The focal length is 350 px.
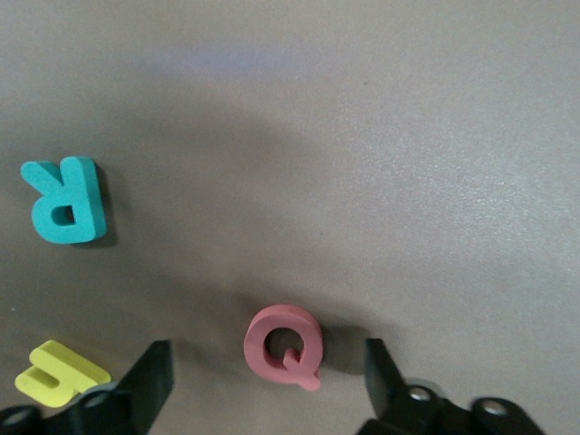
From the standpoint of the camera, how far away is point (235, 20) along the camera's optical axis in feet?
0.44

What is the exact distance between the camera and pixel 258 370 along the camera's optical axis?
0.478 ft

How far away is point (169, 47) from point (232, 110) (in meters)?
0.03

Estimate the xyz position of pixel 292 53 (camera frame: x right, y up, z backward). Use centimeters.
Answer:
(0.0, 6.4, -13.5)

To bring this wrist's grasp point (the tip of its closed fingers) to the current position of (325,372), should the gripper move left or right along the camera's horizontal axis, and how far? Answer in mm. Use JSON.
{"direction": "right", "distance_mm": 26}

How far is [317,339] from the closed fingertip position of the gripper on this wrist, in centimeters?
3.2

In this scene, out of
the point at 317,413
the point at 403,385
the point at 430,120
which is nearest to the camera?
the point at 403,385

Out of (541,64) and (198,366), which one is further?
(198,366)

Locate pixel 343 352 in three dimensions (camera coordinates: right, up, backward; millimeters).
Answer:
(23, -58, -152)

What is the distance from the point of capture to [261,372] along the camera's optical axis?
0.478ft

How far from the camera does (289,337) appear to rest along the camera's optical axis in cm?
15.0

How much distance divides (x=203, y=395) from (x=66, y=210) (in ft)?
0.33

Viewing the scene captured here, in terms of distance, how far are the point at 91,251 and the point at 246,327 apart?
0.243 ft

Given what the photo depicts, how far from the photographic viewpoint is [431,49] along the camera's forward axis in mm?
133

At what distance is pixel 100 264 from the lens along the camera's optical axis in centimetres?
15.1

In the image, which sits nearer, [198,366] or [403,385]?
[403,385]

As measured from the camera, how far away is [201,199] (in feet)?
0.47

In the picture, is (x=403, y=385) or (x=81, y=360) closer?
(x=403, y=385)

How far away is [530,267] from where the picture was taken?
5.64 inches

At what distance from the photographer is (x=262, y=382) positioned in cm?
15.6

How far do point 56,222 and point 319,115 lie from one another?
0.371 ft

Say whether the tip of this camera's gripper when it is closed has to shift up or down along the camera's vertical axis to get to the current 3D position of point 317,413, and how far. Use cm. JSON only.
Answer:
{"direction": "down", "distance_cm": 2.8}

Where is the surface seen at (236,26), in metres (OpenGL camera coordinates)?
(-0.022, 0.074, -0.135)

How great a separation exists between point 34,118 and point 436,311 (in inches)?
7.31

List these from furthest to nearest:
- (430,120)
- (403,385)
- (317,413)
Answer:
(317,413), (430,120), (403,385)

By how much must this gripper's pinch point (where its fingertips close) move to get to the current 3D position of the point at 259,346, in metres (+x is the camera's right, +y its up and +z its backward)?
(-0.003, 0.007, 0.020)

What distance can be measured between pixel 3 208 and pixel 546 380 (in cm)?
24.6
